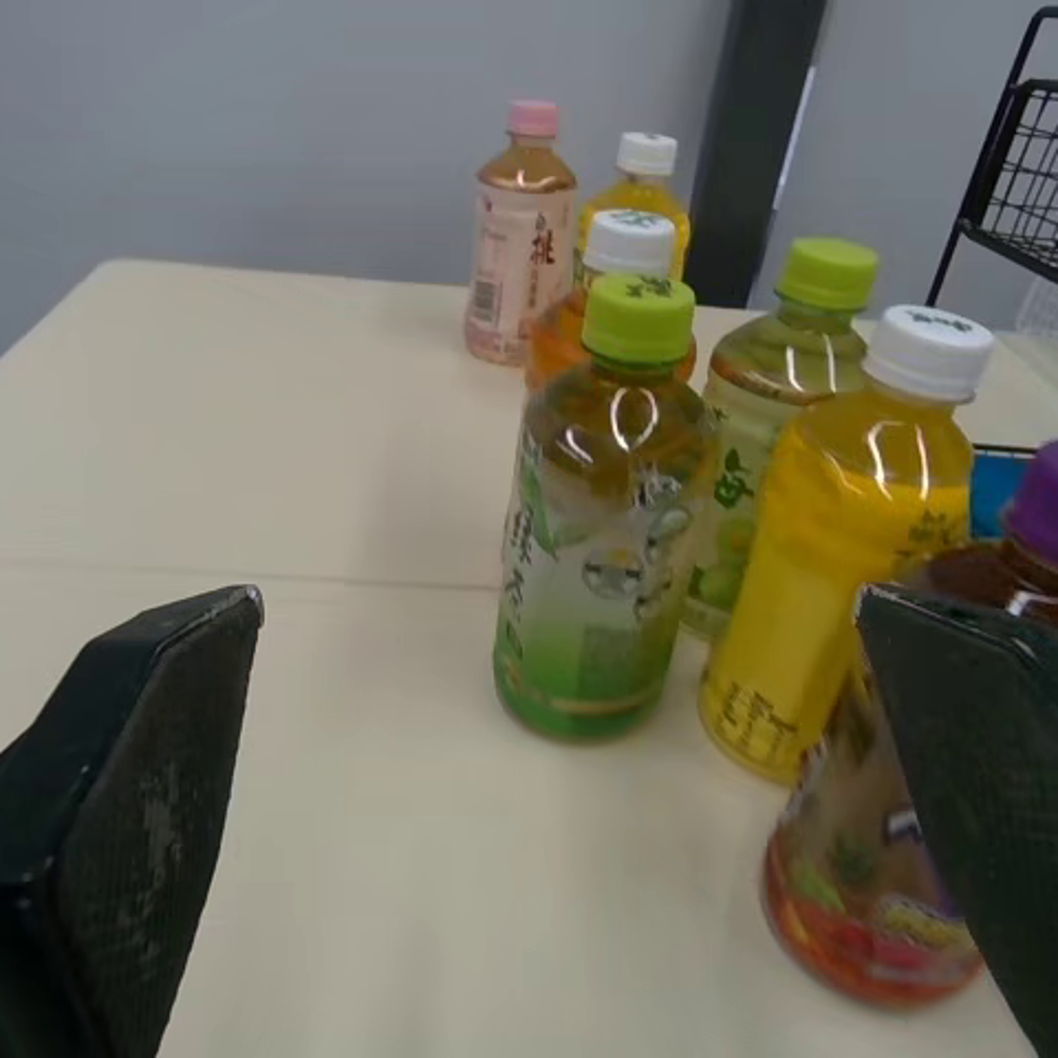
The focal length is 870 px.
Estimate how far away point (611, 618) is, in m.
0.266
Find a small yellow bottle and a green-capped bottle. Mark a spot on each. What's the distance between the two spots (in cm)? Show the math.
Small yellow bottle: at (865, 494), depth ≈ 23.0 cm
Green-capped bottle: at (613, 474), depth ≈ 23.8 cm
Difference across the image ≈ 6.6 cm
Depth difference = 23.8 - 23.0 = 0.8 cm
Total distance = sqrt(difference across the image^2 + depth difference^2) = sqrt(6.6^2 + 0.8^2) = 6.6 cm
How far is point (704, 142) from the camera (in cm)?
76.8
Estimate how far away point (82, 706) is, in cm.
6.9
